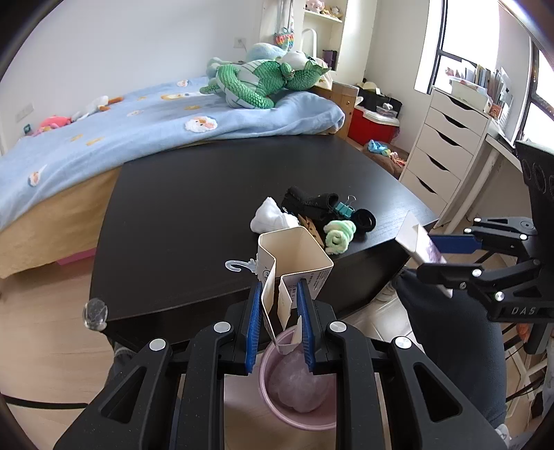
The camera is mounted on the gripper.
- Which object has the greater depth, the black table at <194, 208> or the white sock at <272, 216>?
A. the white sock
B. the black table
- B.
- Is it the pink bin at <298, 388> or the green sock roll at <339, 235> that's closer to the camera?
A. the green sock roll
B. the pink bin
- A.
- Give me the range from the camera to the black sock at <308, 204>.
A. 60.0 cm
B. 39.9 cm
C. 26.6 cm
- C.
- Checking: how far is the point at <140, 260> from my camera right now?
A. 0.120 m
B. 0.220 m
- B.
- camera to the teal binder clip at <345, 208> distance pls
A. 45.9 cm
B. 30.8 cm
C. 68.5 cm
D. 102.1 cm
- B.
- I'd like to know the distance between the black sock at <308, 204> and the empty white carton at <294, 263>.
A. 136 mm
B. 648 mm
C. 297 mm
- A.
